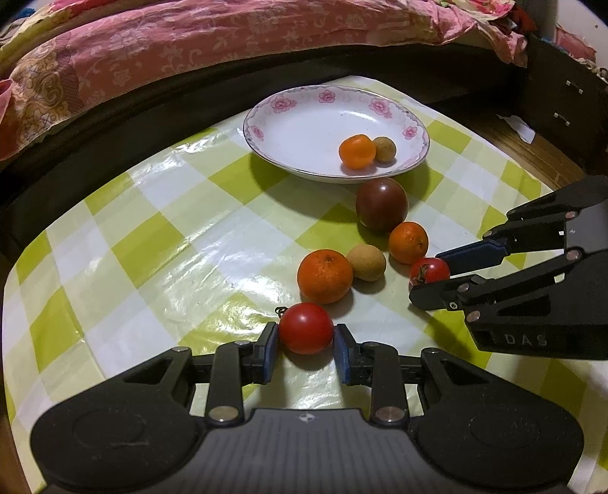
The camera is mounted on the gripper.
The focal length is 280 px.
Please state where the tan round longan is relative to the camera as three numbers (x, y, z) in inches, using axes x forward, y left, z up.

(6.9, -1.6, 0.0)

